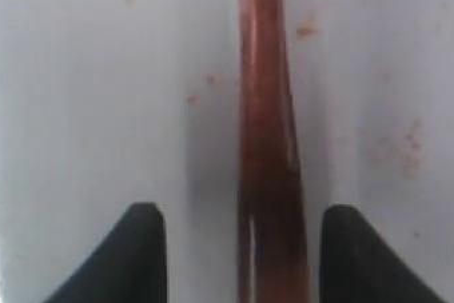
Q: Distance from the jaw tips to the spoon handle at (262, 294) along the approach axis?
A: 0.007 m
